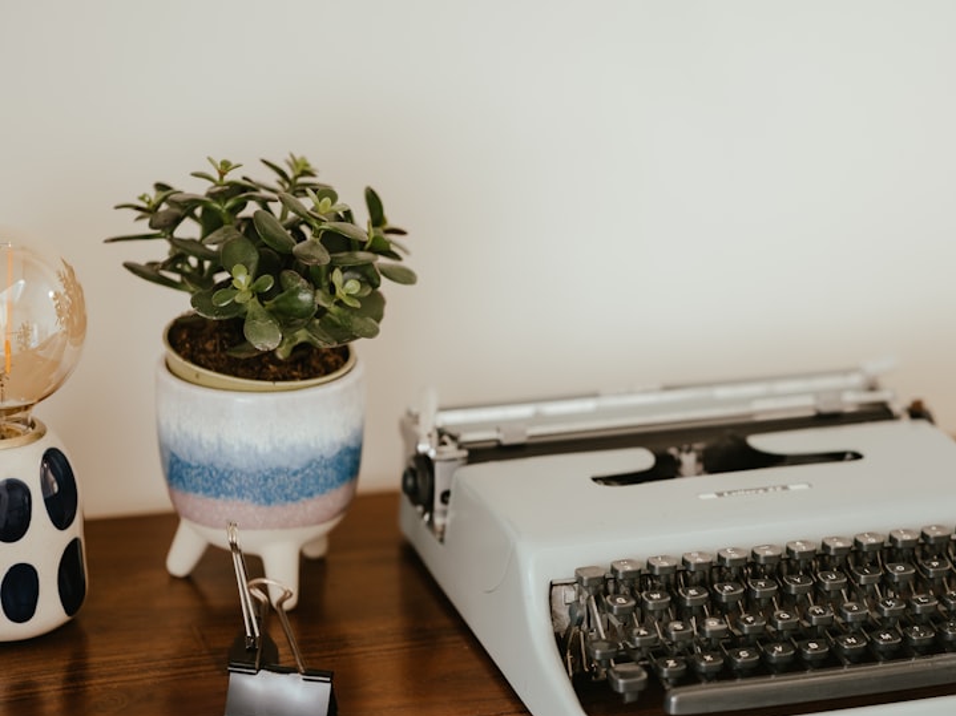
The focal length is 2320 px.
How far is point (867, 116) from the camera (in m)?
1.490
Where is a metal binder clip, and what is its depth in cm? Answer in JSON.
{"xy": [262, 666], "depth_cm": 115.0}
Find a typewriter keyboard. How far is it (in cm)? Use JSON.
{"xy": [798, 618], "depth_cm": 117.5}
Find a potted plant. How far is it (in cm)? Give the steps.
Pixel: (263, 354)
Endpoints: (271, 162), (291, 605)
Size in pixels = √((291 - 271)² + (605 - 162)²) = 443 px
Actual size ≈ 23.5 cm
Depth = focal length · actual size / size in pixels = 2320 · 23.5 / 443 = 123.1 cm
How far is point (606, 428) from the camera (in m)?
1.327
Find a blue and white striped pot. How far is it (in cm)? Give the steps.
Pixel: (258, 466)
Endpoints: (168, 485), (362, 440)
Size in pixels = √((362 - 168)² + (485 - 440)²) = 199 px
Actual size ≈ 10.6 cm
Depth = focal length · actual size / size in pixels = 2320 · 10.6 / 199 = 123.6 cm
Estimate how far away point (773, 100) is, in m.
1.465
